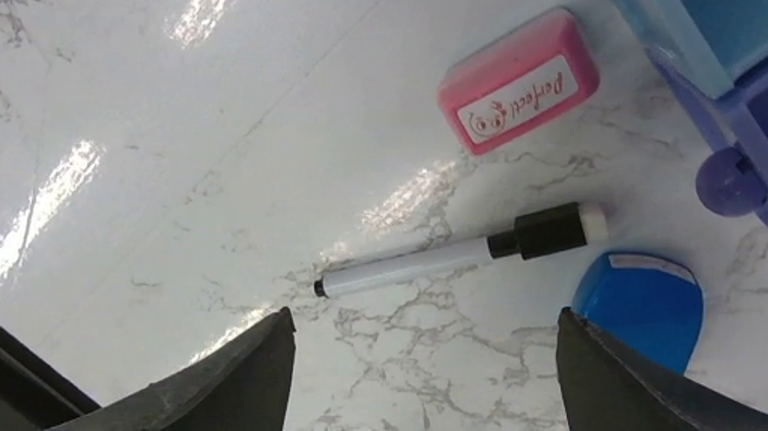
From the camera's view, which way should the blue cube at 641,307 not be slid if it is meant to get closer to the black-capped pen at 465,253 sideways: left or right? right
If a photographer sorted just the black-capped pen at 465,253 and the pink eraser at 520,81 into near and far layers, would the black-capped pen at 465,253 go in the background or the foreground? the background
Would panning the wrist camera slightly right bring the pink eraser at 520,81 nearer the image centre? yes
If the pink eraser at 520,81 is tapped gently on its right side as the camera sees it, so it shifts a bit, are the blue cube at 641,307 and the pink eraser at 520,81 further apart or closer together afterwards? further apart
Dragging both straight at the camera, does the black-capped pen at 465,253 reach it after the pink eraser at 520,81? yes
